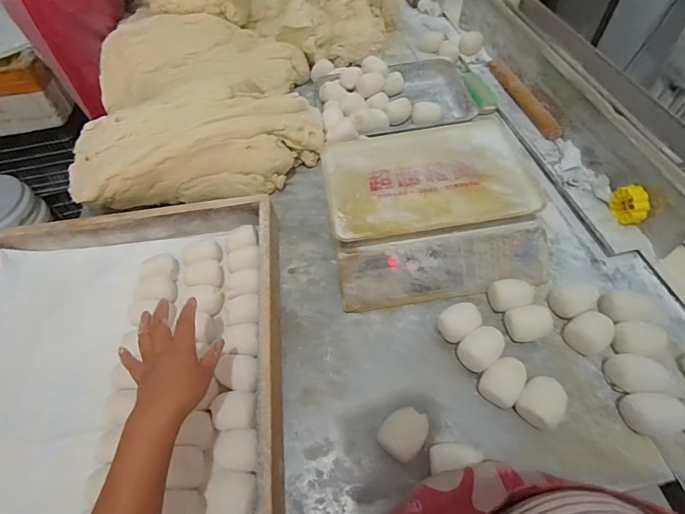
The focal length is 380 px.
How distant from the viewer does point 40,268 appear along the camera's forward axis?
696 mm

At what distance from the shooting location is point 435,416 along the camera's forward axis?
0.53 meters

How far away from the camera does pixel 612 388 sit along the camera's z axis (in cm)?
52.1

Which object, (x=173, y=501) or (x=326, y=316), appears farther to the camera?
(x=326, y=316)

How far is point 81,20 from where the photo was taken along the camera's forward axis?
97.6cm

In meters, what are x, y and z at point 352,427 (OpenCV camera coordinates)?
(0.014, 0.235, 0.519)

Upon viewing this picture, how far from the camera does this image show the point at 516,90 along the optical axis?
919 millimetres

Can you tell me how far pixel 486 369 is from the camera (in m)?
0.53

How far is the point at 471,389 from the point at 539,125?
2.051 feet

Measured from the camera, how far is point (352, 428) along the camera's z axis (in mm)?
518

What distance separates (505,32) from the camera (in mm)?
1007

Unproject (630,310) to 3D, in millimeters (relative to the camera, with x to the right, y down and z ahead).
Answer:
(418, 78, 560)

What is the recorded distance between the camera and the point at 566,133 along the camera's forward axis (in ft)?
2.63

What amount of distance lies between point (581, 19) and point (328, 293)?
72.63 inches

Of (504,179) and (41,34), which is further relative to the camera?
(41,34)

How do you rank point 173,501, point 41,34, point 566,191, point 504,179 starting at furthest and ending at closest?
1. point 41,34
2. point 566,191
3. point 504,179
4. point 173,501

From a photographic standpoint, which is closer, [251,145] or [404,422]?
[404,422]

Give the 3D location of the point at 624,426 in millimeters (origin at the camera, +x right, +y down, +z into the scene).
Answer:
(363, 219, 494)

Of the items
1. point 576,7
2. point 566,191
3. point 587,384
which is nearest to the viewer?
point 587,384

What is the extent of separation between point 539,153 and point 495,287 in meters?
0.40

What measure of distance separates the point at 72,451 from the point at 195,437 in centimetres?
17.2

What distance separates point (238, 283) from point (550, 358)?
48.4 cm

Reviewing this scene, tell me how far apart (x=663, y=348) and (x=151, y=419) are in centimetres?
66.4
